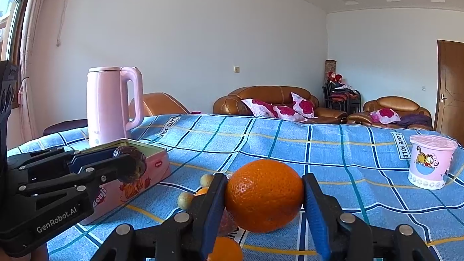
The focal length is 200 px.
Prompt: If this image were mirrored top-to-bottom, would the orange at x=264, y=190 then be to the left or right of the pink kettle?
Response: right

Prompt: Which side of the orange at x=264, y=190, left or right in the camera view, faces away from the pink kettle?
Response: right

